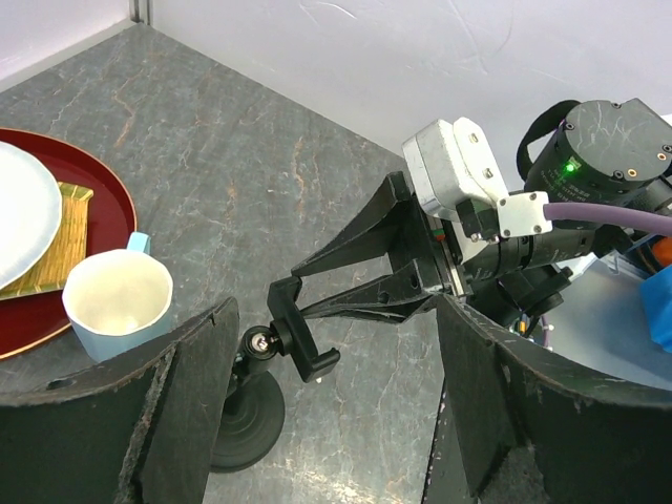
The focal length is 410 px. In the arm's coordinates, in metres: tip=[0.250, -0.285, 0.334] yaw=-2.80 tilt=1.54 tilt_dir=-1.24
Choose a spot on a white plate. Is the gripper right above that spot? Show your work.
White plate: at (32, 210)
Going straight down, the gripper lands at: (245, 471)
Offset right in the picture ~ -0.250 m
Offset up in the picture ~ 0.209 m
Picture right, in the arm's axes = (cos(yaw), sin(yaw)) = (cos(-2.80), sin(-2.80)) = (-0.942, -0.335)
Picture up, in the arm's axes = (-sin(yaw), cos(yaw)) = (0.335, -0.942)
Move = offset right * picture right + offset up * picture up = -0.250 * (-0.942, -0.335) + 0.209 * (0.335, -0.942) = (0.306, -0.113) m
New position = tip + move = (0.250, -0.285) + (0.306, -0.113) = (0.556, -0.398) m
Length of the move = sqrt(0.306**2 + (-0.113)**2) = 0.326 m
Lined up (within 0.02 m)? 0.326 >= 0.02, so no
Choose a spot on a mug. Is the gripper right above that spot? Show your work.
Mug: at (118, 293)
Going straight down, the gripper lands at: (245, 471)
Offset right in the picture ~ -0.133 m
Offset up in the picture ~ 0.108 m
Picture right, in the arm's axes = (cos(yaw), sin(yaw)) = (cos(-2.80), sin(-2.80)) = (-0.942, -0.335)
Picture up, in the arm's axes = (-sin(yaw), cos(yaw)) = (0.335, -0.942)
Move = offset right * picture right + offset up * picture up = -0.133 * (-0.942, -0.335) + 0.108 * (0.335, -0.942) = (0.161, -0.057) m
New position = tip + move = (0.250, -0.285) + (0.161, -0.057) = (0.411, -0.342) m
Length of the move = sqrt(0.161**2 + (-0.057)**2) = 0.171 m
Lined up (within 0.02 m)? 0.171 >= 0.02, so no
